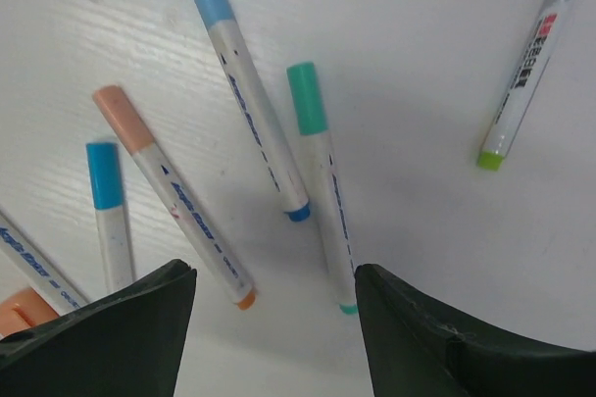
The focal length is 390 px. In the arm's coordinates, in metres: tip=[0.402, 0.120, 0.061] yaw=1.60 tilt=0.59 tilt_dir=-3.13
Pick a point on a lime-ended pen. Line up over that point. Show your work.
Lime-ended pen: at (533, 61)
Spot straight below the gripper: (273, 232)
Offset right in the picture ≈ 0.113 m
Offset up in the picture ≈ 0.081 m
Picture right, in the arm's axes = (cos(yaw), sin(yaw)) = (cos(1.60), sin(1.60)) = (-0.029, 1.000)
Picture up, in the arm's axes = (-sin(yaw), cos(yaw)) = (-1.000, -0.029)
Move = offset right × picture right + offset up × picture up = 0.113 × (-0.029, 1.000) + 0.081 × (-1.000, -0.029) = (-0.084, 0.111) m
Target = tip + move = (0.402, 0.120) + (-0.084, 0.111) = (0.318, 0.231) m
Length of the move = √((-0.084)² + 0.111²) = 0.139 m
Lined up already (within 0.02 m)? 0.139 ≥ 0.02, so no
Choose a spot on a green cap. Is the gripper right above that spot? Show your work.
Green cap: at (303, 74)
Spot straight below the gripper: (273, 232)
Offset right in the picture ≈ 0.013 m
Offset up in the picture ≈ 0.075 m
Picture right, in the arm's axes = (cos(yaw), sin(yaw)) = (cos(1.60), sin(1.60)) = (-0.029, 1.000)
Picture up, in the arm's axes = (-sin(yaw), cos(yaw)) = (-1.000, -0.029)
Move = offset right × picture right + offset up × picture up = 0.013 × (-0.029, 1.000) + 0.075 × (-1.000, -0.029) = (-0.075, 0.011) m
Target = tip + move = (0.402, 0.120) + (-0.075, 0.011) = (0.327, 0.131) m
Length of the move = √((-0.075)² + 0.011²) = 0.076 m
Lined up (within 0.02 m)? 0.076 ≥ 0.02, so no
